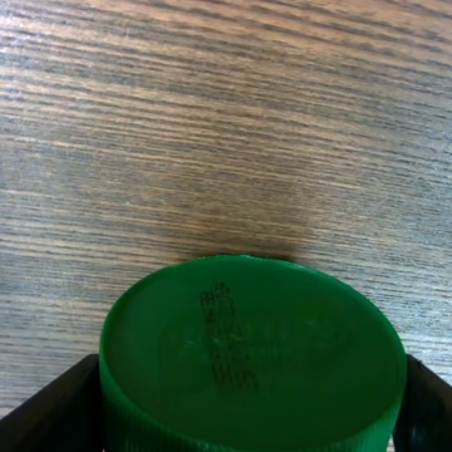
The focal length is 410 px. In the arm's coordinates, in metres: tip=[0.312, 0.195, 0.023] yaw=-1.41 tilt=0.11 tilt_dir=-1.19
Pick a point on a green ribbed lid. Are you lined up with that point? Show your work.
Green ribbed lid: pixel (252, 355)
Going straight down, the gripper lands at: (238, 292)
Gap right in the picture ≈ 0.000 m
Gap up in the picture ≈ 0.011 m (as if seen from straight overhead; perspective puts the point's pixel below the landing spot)
Picture right, in the arm's axes = (cos(yaw), sin(yaw)) = (cos(-1.41), sin(-1.41)) = (0.160, -0.987)
Picture up, in the arm's axes = (-sin(yaw), cos(yaw)) = (0.987, 0.160)
Move = gap right · picture right + gap up · picture up = 0.000 · (0.160, -0.987) + 0.011 · (0.987, 0.160) = (0.011, 0.002) m
New position = tip + move = (0.312, 0.195) + (0.011, 0.002) = (0.323, 0.197) m
Distance to move = √(0.011² + 0.002²) = 0.011 m
Lined up (within 0.02 m)? 0.011 < 0.02, so yes
